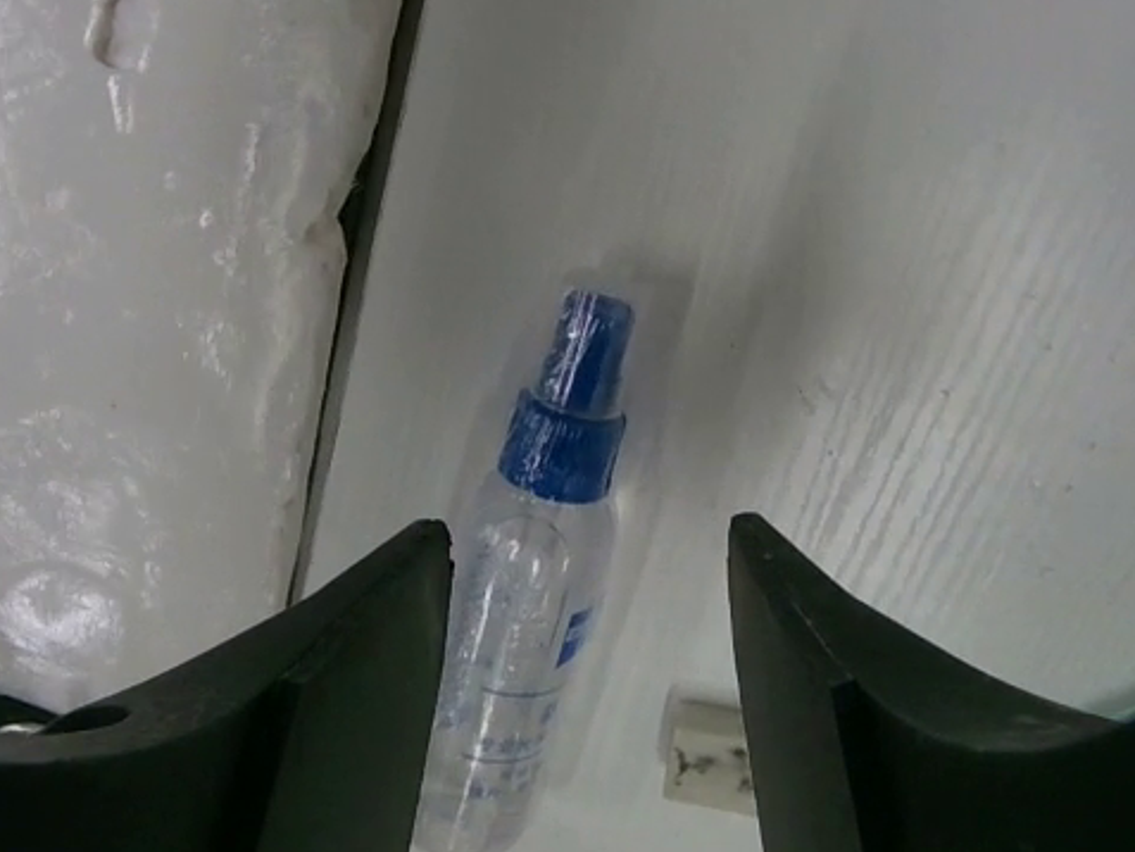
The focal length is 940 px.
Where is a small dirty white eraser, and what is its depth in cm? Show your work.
Position in the image: (707, 772)
Endpoints: (709, 806), (714, 704)
Span in the image = sqrt((714 - 709)**2 + (806 - 704)**2) = 102 px
Real span ~ 2.3 cm
Distance from the camera = focal length * real span / span in the image = 940 * 2.3 / 102 = 21.2 cm
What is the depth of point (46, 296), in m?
0.207
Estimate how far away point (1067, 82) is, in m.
0.169
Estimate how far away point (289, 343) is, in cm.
20.3
